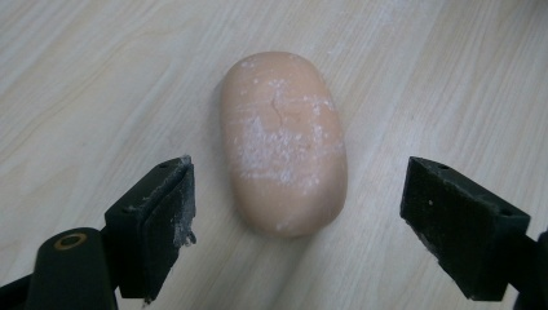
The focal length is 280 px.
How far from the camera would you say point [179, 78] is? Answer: ~15.6 centimetres
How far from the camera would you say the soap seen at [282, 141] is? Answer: ~12.7 centimetres
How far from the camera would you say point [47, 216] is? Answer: ~13.3 centimetres
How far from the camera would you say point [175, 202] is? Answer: ~8.1 centimetres
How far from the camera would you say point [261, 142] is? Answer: ~12.6 centimetres
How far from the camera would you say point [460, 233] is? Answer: ~7.1 centimetres
